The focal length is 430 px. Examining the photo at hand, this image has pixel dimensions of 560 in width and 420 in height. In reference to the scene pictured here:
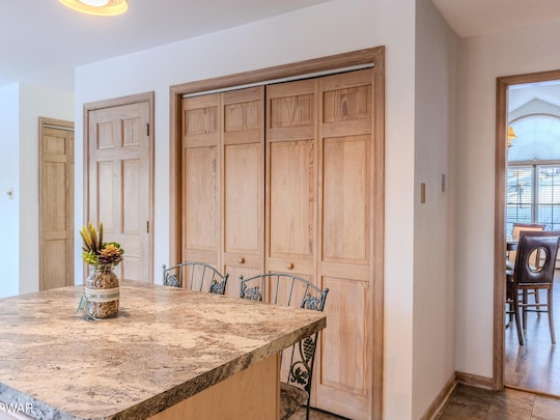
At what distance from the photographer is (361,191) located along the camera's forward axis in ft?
8.07

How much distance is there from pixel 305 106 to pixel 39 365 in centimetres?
201

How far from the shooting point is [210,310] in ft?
5.56

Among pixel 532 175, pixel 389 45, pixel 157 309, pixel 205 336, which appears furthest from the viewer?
pixel 532 175

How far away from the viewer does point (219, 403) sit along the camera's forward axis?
1238mm

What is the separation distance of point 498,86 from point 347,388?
2240 millimetres

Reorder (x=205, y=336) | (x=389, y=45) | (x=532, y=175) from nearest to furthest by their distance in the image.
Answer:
(x=205, y=336), (x=389, y=45), (x=532, y=175)

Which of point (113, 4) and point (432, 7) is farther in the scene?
point (432, 7)

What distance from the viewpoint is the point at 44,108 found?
188 inches

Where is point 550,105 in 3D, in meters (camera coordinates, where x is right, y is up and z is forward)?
(5.31, 2.06, 8.36)

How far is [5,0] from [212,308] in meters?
2.24

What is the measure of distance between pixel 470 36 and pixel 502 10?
434 mm

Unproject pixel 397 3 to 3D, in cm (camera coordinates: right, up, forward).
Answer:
(62, 109, 226)

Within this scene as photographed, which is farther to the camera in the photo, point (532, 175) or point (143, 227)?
point (532, 175)

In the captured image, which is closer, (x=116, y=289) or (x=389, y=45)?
(x=116, y=289)

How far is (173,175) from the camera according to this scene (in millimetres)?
3227

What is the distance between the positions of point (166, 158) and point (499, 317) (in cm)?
265

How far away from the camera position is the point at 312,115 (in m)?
2.63

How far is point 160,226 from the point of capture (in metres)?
3.34

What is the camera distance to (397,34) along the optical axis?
227 cm

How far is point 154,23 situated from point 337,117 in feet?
4.51

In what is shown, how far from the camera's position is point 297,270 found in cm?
270

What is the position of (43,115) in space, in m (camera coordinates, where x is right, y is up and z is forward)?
(-2.60, 1.04, 4.77)
